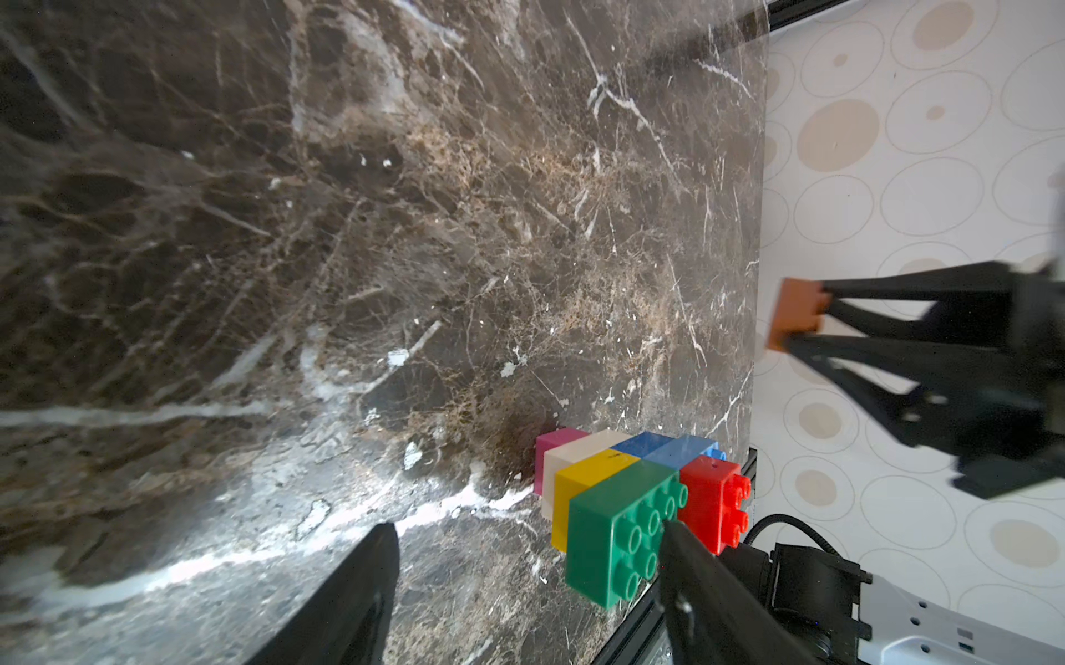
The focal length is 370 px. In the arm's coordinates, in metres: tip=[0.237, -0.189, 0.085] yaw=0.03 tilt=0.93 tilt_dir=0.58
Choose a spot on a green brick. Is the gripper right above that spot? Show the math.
Green brick: pixel (623, 530)
Where the gripper would land: (381, 465)
Gap right in the image ≈ 0.051 m
Gap up in the image ≈ -0.019 m
Image right, in the arm's axes = (cos(yaw), sin(yaw)) = (cos(0.03), sin(0.03)) = (1.000, 0.030)
Image up, in the arm's axes = (-sin(yaw), cos(yaw)) = (-0.030, 1.000)
Move = gap right × image right + gap up × image up = 0.051 × (1.000, 0.030) + (-0.019) × (-0.030, 1.000) = (0.052, -0.017) m
New position = tip + move = (0.237, -0.189) + (0.052, -0.017) = (0.289, -0.206) m
Distance to move = √(0.052² + (-0.017)²) = 0.055 m
Lined up (within 0.02 m)? 0.055 ≥ 0.02, so no
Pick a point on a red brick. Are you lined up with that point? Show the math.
Red brick: pixel (711, 500)
Where the gripper would land: (381, 465)
Gap right in the image ≈ 0.110 m
Gap up in the image ≈ -0.025 m
Image right, in the arm's axes = (cos(yaw), sin(yaw)) = (cos(0.03), sin(0.03)) = (1.000, 0.030)
Image up, in the arm's axes = (-sin(yaw), cos(yaw)) = (-0.030, 1.000)
Move = gap right × image right + gap up × image up = 0.110 × (1.000, 0.030) + (-0.025) × (-0.030, 1.000) = (0.111, -0.022) m
New position = tip + move = (0.237, -0.189) + (0.111, -0.022) = (0.348, -0.211) m
Distance to move = √(0.111² + (-0.022)²) = 0.113 m
Lined up (within 0.02 m)? 0.113 ≥ 0.02, so no
